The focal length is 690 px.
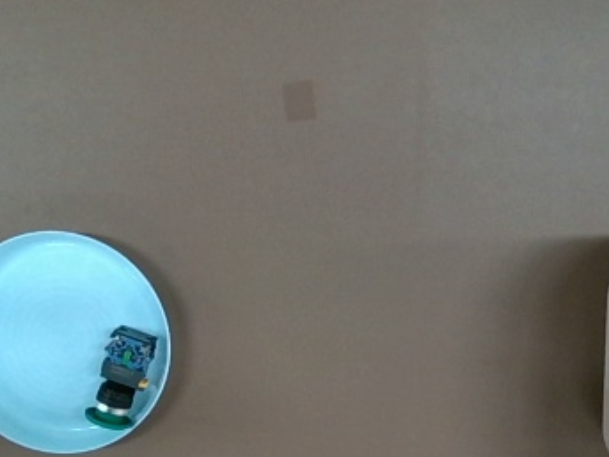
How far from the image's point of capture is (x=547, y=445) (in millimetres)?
566

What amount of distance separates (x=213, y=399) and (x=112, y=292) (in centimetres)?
12.2

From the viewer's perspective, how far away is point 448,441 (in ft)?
1.86

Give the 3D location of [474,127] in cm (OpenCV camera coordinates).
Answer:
(13.3, -7.8, 55.0)

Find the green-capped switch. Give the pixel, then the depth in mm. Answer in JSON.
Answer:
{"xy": [123, 379], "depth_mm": 531}

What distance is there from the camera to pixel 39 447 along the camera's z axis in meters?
0.55

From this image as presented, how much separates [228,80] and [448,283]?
9.35 inches

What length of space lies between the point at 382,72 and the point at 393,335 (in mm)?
208

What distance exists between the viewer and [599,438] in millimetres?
565

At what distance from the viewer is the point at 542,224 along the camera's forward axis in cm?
55.5

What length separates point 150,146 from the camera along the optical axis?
553 millimetres

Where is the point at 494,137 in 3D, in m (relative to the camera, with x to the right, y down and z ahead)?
(0.148, -0.070, 0.551)

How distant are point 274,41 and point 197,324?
9.13 inches

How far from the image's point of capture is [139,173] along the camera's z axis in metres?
0.55

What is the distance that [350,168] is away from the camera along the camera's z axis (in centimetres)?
55.3
